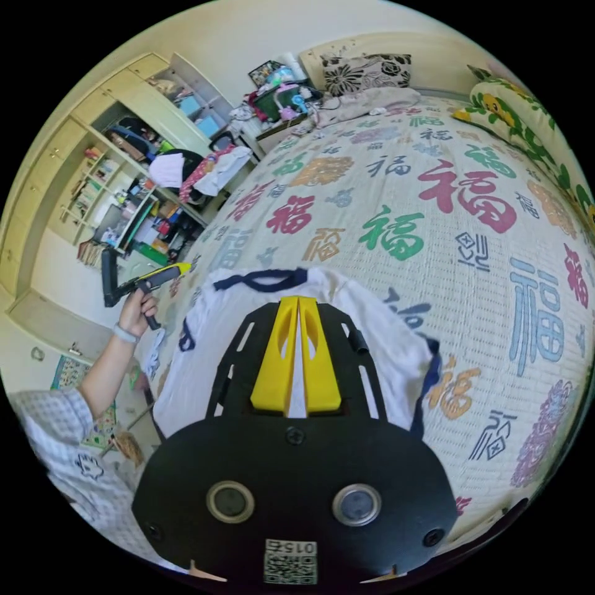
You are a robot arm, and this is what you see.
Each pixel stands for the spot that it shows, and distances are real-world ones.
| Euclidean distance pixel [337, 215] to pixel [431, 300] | 25cm |
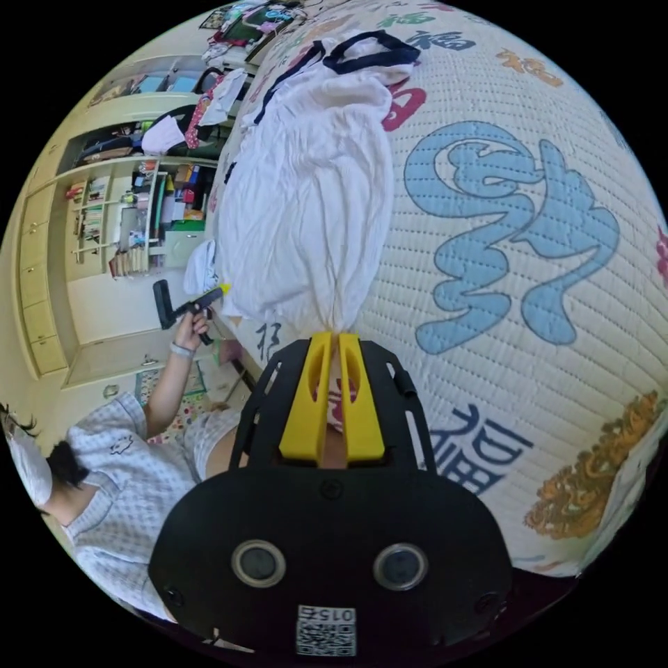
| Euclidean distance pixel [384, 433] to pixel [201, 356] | 263cm |
